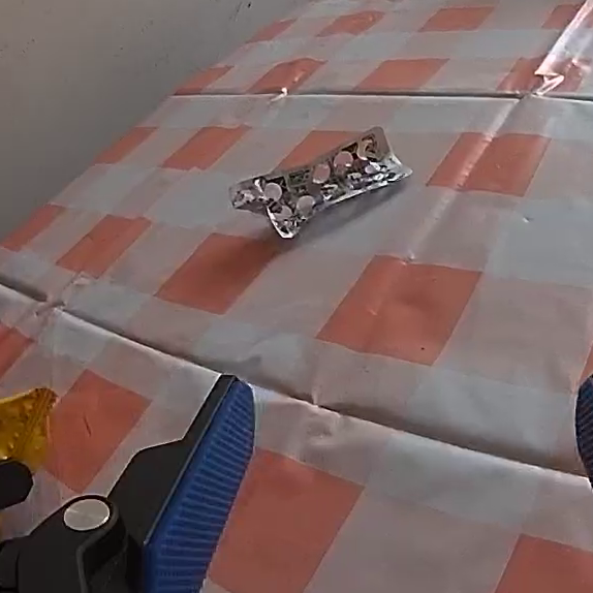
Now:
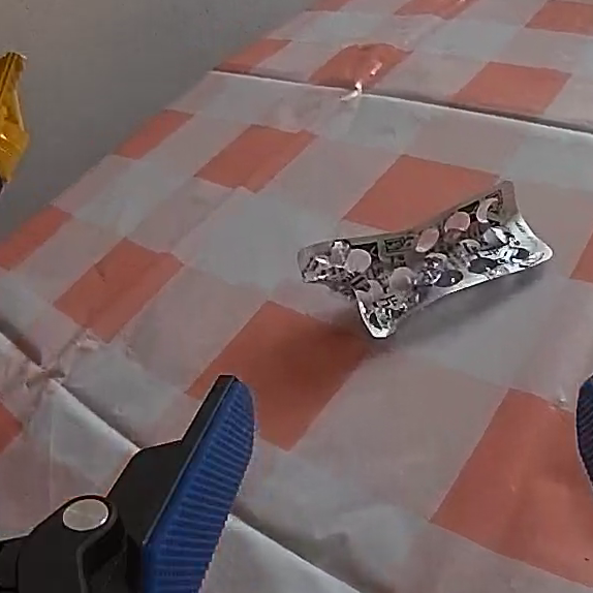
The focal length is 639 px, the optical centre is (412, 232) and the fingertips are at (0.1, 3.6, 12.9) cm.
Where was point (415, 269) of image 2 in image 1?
[315, 195]
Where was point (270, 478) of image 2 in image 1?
[208, 332]
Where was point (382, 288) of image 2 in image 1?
[291, 210]
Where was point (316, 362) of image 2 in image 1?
[244, 262]
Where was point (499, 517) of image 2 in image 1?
[363, 330]
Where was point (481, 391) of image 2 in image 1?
[356, 259]
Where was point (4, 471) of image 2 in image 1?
[19, 370]
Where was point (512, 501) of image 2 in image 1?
[373, 320]
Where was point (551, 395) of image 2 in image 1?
[403, 255]
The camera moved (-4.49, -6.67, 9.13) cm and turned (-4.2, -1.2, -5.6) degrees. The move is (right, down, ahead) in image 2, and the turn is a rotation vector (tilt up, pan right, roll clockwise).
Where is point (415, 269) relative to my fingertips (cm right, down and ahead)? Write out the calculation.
Same point in image 1: (315, 195)
Lens distortion: small
With the camera's turn undone = (315, 195) rotated by (4.2, 1.2, 5.6) degrees = (334, 139)
Shift in y = 139 − 269 = -130 px
Pixels from centre = 139 − 232 = -93 px
Depth = (focal length × move down − pixels from centre × move ahead) / shift = (639 × (-6.67) − (-93) × 9.13) / (-130) = (-4262.13 − (-849.09)) / (-130) = -3413.04 / (-130) = 26.3 cm
Right of the camera = (x − centre x) × depth / focal length = (415 − 412) × 26.3 / 639 = 0.1 cm
Down from the camera = (y − centre y) × depth / focal length = (269 − 232) × 26.3 / 639 = 1.5 cm
From the fingertips = (right, down, depth) − fingertips = (0.1, 1.5, 26.3) − (0.1, 3.6, 12.9) = (0.0, -2.1, 13.4) cm
Would the fingertips close on that exact spot? no
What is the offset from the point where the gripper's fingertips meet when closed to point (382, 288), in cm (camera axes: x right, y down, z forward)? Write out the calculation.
Same point in image 1: (291, 210)
Lens distortion: small
With the camera's turn undone = (291, 210) rotated by (4.2, 1.2, 5.6) degrees = (309, 152)
Shift in y = 152 − 288 = -136 px
Pixels from centre = 152 − 232 = -80 px
Depth = (focal length × move down − pixels from centre × move ahead) / shift = (639 × (-6.67) − (-80) × 9.13) / (-136) = (-4262.13 − (-730.4)) / (-136) = -3531.73 / (-136) = 26.0 cm
Right of the camera = (x − centre x) × depth / focal length = (382 − 412) × 26.0 / 639 = -1.2 cm
Down from the camera = (y − centre y) × depth / focal length = (288 − 232) × 26.0 / 639 = 2.3 cm
From the fingertips = (right, down, depth) − fingertips = (-1.2, 2.3, 26.0) − (0.1, 3.6, 12.9) = (-1.3, -1.3, 13.1) cm
Would the fingertips close on that exact spot? no
